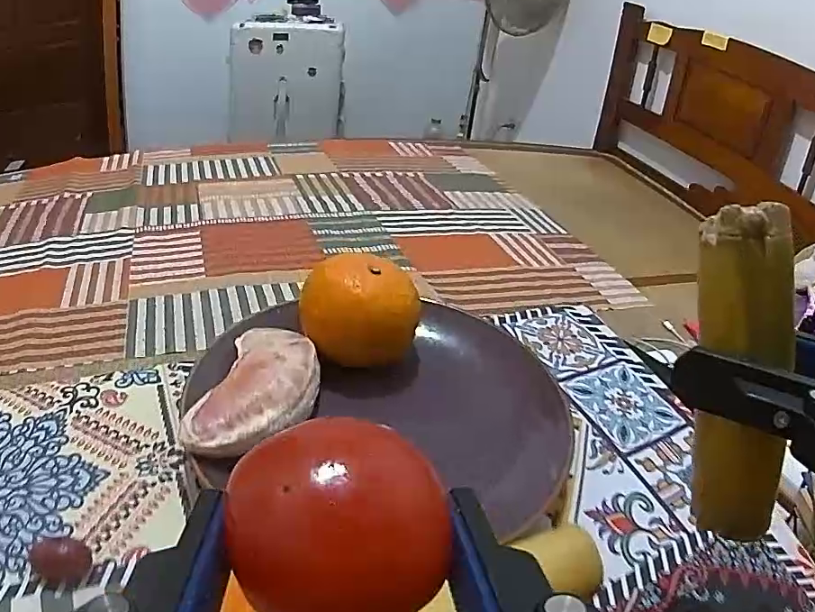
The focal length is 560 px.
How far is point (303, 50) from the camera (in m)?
1.514
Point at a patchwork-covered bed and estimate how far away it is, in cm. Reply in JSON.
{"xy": [249, 251], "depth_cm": 82.1}
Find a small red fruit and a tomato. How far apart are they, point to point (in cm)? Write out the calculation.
Small red fruit: at (62, 559), depth ~ 20.0 cm
Tomato: at (337, 523), depth ~ 9.3 cm
Difference in the image plane ~ 12.7 cm
Depth difference = 20.0 - 9.3 = 10.7 cm
Total distance = sqrt(difference in the image plane**2 + depth difference**2) = sqrt(12.7**2 + 10.7**2) = 16.6 cm
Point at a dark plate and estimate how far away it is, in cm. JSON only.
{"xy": [484, 413], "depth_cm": 28.7}
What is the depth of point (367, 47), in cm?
190.1
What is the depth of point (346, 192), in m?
1.030
